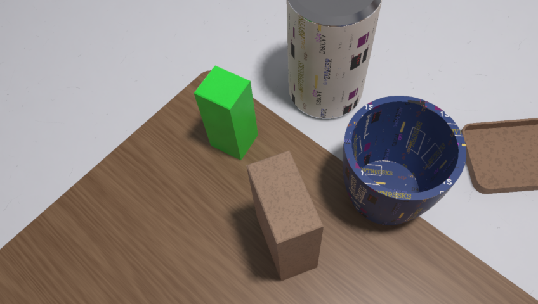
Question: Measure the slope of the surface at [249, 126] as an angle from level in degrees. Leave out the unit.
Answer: 90

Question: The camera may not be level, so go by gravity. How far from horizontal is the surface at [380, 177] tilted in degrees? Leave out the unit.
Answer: 0

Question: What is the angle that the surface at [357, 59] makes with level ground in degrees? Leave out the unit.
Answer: 90

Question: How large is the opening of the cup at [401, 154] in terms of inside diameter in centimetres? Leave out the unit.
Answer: 6.9

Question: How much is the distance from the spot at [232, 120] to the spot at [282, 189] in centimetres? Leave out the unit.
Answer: 8.2

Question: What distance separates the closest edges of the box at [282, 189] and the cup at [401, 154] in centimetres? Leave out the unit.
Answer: 3.6

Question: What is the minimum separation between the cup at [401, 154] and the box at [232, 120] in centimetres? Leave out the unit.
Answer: 7.6

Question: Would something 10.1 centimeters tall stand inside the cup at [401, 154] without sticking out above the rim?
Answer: no

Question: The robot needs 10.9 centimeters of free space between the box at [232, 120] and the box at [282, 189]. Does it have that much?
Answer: no

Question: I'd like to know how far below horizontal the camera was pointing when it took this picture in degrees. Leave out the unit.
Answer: 62

